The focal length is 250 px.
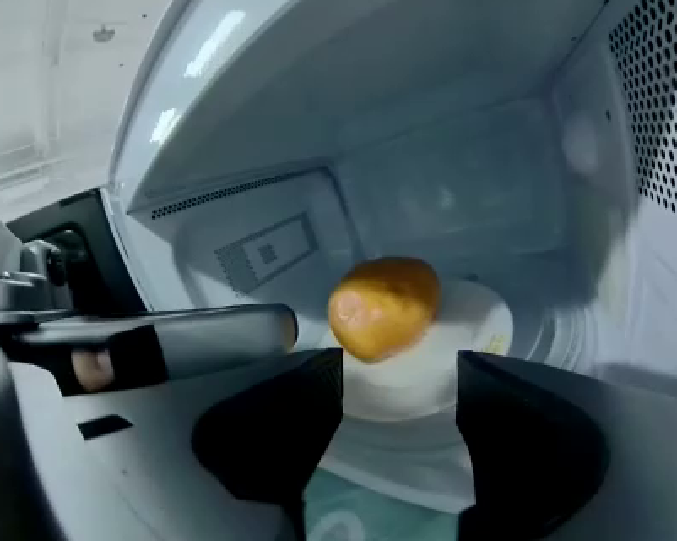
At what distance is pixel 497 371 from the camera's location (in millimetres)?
64

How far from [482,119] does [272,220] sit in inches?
10.35

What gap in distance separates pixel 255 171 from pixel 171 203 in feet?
0.285

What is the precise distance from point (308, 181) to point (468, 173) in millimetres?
205

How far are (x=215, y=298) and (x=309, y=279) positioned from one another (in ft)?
0.398

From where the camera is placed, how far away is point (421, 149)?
262 millimetres

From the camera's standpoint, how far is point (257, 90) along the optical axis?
73 mm

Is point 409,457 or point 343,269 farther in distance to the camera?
point 343,269

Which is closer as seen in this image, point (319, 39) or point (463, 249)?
point (319, 39)

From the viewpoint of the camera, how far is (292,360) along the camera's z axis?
8.7 cm

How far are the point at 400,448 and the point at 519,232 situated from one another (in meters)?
0.244

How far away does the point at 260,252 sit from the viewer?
0.985ft

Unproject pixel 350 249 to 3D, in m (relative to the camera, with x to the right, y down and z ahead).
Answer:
(0.017, -0.031, 0.379)

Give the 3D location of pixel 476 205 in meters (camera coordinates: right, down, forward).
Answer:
(0.157, -0.072, 0.254)

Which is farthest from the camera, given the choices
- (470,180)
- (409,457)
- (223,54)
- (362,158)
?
(362,158)

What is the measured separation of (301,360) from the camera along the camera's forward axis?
87 millimetres

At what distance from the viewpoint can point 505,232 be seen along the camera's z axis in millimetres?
246

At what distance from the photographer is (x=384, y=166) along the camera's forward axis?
30.4cm

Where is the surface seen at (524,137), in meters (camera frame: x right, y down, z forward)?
(0.180, -0.129, 0.184)

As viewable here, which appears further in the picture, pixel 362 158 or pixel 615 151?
pixel 362 158

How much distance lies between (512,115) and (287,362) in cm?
27.3

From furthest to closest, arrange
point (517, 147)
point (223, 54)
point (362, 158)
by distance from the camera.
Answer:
point (362, 158) > point (517, 147) > point (223, 54)

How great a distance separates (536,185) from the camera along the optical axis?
0.199m
